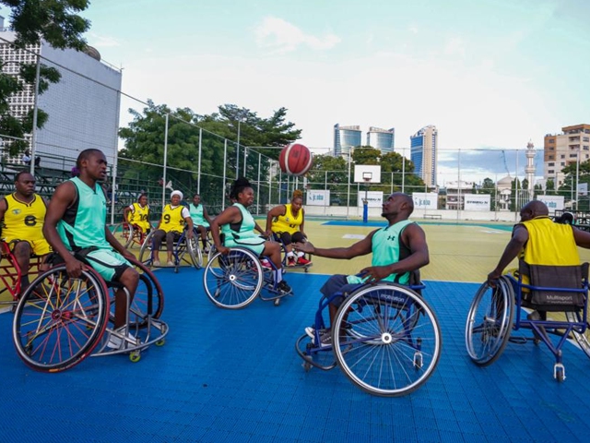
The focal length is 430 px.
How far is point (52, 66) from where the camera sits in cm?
944

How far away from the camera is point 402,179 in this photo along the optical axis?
84.8ft

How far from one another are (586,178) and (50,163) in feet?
95.2

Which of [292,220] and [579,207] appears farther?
[579,207]

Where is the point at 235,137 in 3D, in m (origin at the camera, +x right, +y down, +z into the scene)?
(-4.60, -6.57, 34.06)

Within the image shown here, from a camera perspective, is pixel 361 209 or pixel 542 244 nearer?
pixel 542 244

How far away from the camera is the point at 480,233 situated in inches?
643

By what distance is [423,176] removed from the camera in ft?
86.7

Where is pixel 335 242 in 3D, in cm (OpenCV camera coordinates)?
(103, 53, 1100)

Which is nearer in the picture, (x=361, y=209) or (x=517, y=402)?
(x=517, y=402)

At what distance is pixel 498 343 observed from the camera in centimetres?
259

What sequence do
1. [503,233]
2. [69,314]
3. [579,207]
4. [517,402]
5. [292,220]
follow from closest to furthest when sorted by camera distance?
[517,402] → [69,314] → [292,220] → [503,233] → [579,207]

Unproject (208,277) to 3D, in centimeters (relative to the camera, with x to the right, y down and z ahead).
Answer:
(-96, 62, 488)

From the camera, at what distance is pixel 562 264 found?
8.56 feet

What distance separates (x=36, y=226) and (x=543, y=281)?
431cm

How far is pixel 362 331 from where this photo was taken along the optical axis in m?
2.95

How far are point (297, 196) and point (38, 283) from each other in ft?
13.7

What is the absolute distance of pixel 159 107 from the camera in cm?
2159

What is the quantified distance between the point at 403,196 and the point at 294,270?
13.5 ft

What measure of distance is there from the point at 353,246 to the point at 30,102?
10375 mm

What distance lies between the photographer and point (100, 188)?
3114 millimetres

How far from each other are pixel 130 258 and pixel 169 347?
68cm

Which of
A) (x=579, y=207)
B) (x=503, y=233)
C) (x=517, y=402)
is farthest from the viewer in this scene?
(x=579, y=207)
